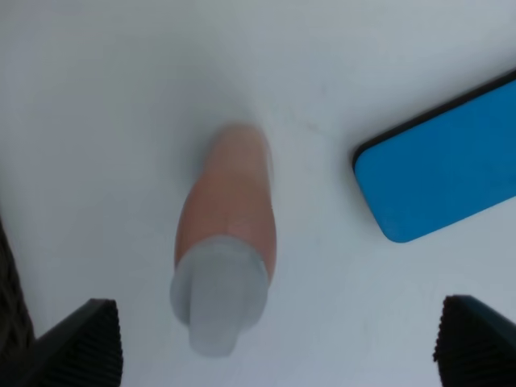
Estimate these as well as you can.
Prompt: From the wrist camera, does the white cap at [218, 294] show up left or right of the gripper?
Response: Left

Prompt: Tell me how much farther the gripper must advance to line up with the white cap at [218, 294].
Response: About 0.011m

